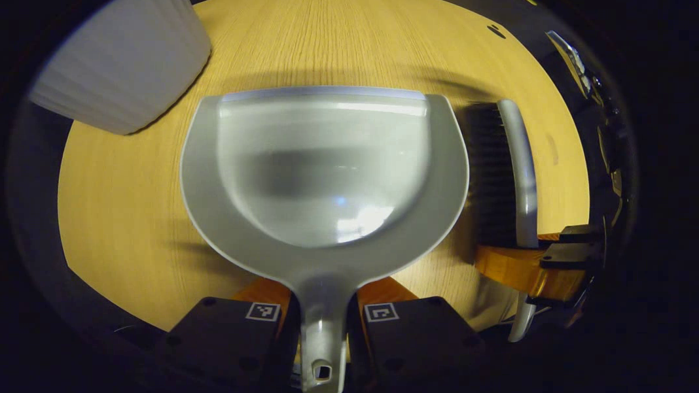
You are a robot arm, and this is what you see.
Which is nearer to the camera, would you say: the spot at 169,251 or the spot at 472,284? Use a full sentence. In the comparison between the spot at 169,251 and the spot at 472,284, the closer to the camera is the spot at 169,251.
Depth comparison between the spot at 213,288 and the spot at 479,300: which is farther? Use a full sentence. Seen from the camera, of the spot at 213,288 and the spot at 479,300 the further one is the spot at 479,300.
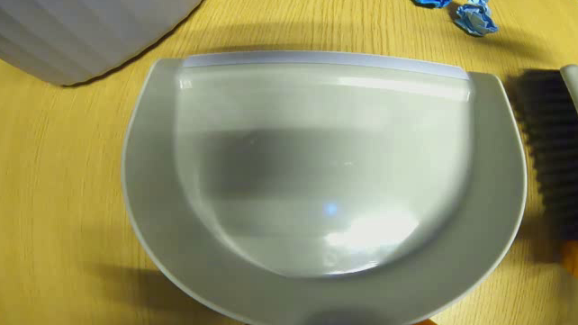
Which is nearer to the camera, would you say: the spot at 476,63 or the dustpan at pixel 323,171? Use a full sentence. In the comparison between the spot at 476,63 and the dustpan at pixel 323,171, the closer to the camera is the dustpan at pixel 323,171.
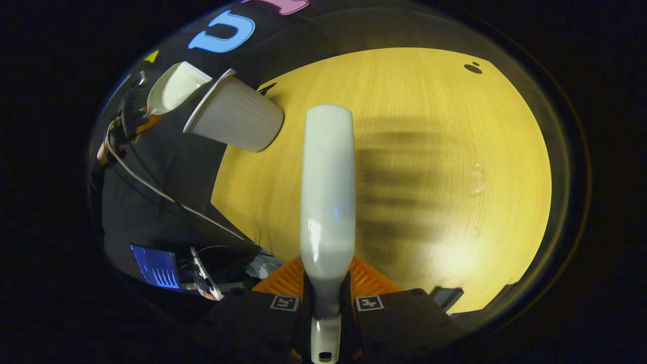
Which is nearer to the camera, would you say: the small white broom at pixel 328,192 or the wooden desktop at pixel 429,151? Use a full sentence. In the comparison between the small white broom at pixel 328,192 and the wooden desktop at pixel 429,151, the closer to the camera is the small white broom.
